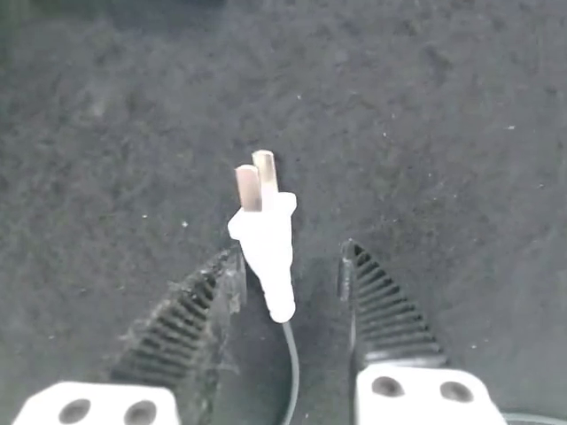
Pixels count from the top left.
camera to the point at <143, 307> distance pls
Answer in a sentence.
The depth at the point at <143, 307> is 12.7 cm.
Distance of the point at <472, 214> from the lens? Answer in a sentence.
From where the picture was taken, the point at <472, 214> is about 14.4 cm away.
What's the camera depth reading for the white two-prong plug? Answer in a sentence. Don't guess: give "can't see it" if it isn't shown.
In camera coordinates, the white two-prong plug has a depth of 11.6 cm.
